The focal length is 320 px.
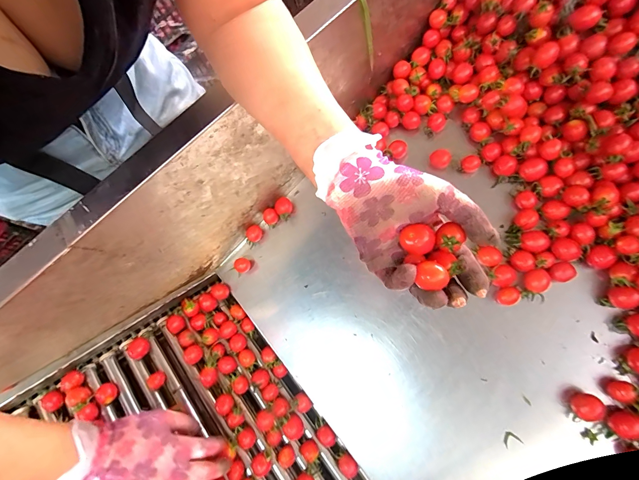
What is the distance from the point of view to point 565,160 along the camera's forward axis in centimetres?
40.7

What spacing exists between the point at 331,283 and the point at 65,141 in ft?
1.300

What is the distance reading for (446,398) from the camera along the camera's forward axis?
425mm

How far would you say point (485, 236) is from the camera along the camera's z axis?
24.9cm

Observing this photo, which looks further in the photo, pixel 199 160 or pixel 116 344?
pixel 116 344

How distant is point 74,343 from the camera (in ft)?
1.542

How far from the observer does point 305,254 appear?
53.2 centimetres

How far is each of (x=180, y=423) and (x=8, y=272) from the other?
0.265 m

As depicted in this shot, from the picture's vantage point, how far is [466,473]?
40.4 cm

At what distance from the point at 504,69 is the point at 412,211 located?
1.156 feet

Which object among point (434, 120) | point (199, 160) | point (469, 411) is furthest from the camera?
point (434, 120)

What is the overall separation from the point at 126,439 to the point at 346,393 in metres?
0.279

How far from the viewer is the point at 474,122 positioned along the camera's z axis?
46.2 cm

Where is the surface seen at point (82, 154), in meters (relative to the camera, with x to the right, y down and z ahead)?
(-0.312, -0.112, 0.416)

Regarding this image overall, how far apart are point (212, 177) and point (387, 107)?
0.296 metres

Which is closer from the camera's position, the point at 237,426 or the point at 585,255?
the point at 585,255

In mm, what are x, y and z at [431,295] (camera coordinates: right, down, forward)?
(90, 45, 254)

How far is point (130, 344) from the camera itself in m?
0.505

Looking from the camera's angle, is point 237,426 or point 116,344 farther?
point 116,344

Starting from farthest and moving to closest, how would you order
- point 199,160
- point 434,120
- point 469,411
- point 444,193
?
1. point 434,120
2. point 469,411
3. point 199,160
4. point 444,193

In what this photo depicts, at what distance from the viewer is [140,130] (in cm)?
49.0

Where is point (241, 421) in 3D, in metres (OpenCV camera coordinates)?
(-0.114, 0.266, 0.464)

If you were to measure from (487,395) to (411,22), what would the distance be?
0.521 meters
